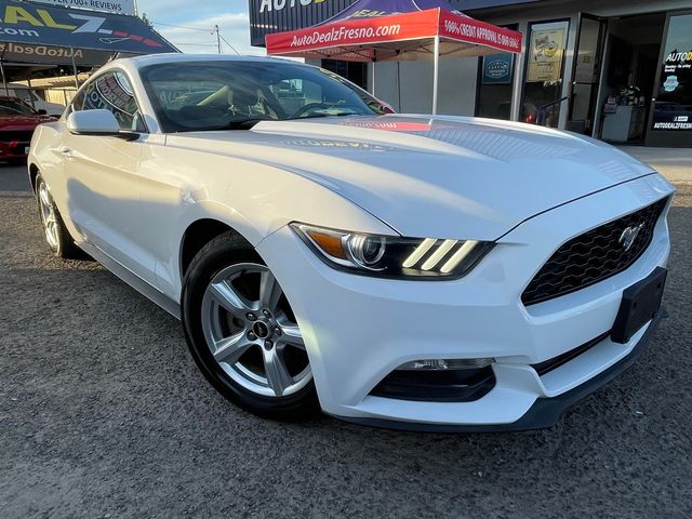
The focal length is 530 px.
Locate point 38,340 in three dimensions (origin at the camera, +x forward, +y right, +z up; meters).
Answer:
(2.93, -1.71, -0.45)

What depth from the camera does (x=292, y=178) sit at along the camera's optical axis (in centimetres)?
180

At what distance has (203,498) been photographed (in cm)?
176

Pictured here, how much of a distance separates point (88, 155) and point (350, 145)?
192 centimetres

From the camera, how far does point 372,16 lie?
9.11 meters

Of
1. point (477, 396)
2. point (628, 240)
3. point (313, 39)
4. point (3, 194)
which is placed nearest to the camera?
point (477, 396)

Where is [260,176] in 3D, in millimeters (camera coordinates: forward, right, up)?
(1911, -312, 300)

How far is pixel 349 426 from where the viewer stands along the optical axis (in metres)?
2.14

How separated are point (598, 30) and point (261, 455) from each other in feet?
40.6

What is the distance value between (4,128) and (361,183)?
11.5m

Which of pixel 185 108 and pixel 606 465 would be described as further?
pixel 185 108

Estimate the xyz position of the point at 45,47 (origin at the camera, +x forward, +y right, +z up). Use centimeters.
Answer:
(1545, -880, 623)

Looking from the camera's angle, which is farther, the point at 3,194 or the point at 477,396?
the point at 3,194

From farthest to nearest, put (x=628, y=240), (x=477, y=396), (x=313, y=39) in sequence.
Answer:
1. (x=313, y=39)
2. (x=628, y=240)
3. (x=477, y=396)

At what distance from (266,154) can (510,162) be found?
3.01 feet

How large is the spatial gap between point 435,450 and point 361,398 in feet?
1.70

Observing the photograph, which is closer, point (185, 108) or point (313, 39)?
point (185, 108)

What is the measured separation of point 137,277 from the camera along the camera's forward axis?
297cm

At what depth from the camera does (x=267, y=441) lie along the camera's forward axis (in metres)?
2.04

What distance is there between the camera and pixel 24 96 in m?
27.3

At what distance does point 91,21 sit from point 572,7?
1330 cm

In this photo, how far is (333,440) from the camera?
2.05 meters

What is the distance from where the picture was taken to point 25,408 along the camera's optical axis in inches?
89.7
